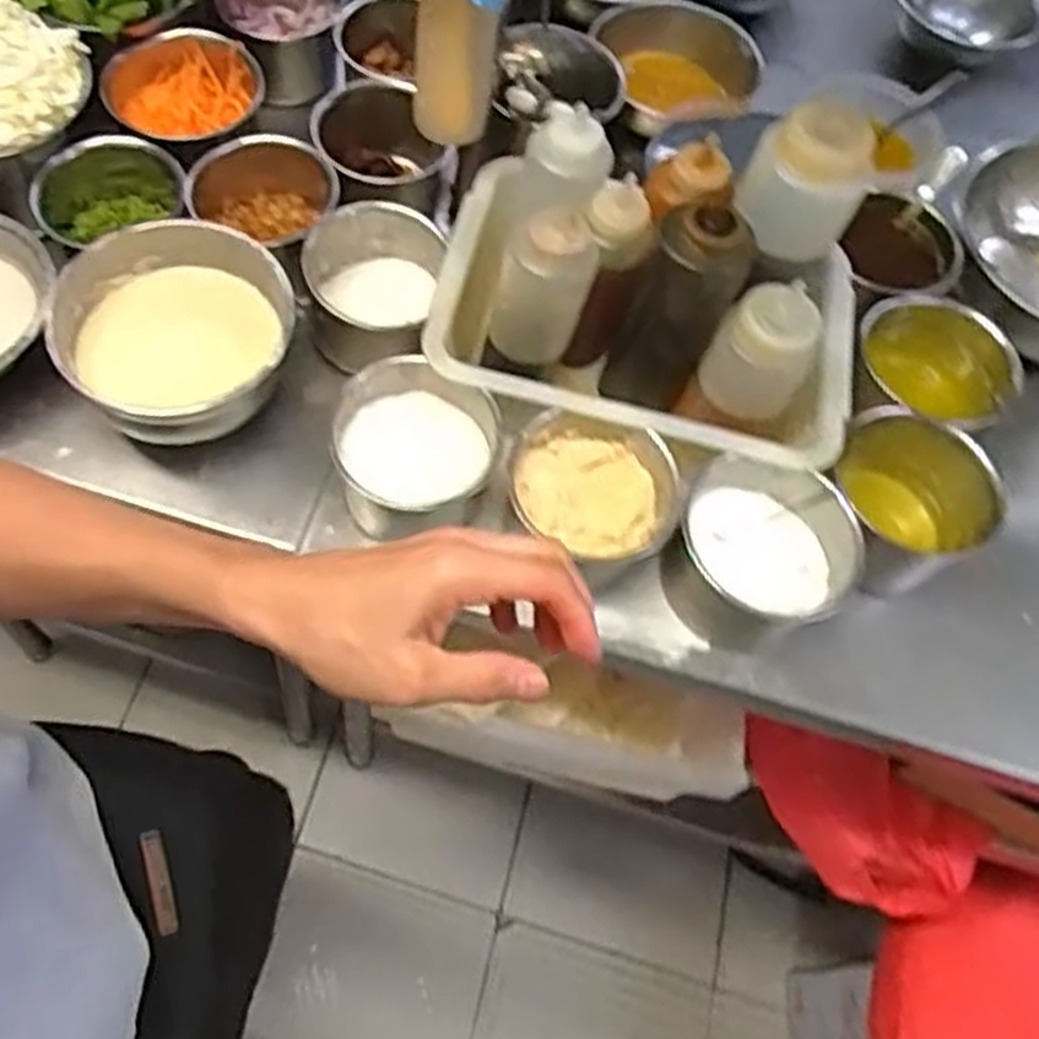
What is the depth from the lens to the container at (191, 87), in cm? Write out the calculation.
Opposite edges: (100, 87), (263, 87)
Real span parallel to the image plane ≈ 14.9 cm
Apparent span = 263 - 100 = 163 px
Focal length ≈ 980 px
Depth = focal length · real span / apparent span = 980 · 14.9 / 163 = 89.6 cm
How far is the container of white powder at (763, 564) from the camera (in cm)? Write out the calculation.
Opposite edges: (660, 568), (864, 568)
Real span parallel to the image plane ≈ 14.6 cm
Apparent span = 864 - 660 = 204 px
Depth = focal length · real span / apparent span = 980 · 14.6 / 204 = 70.1 cm
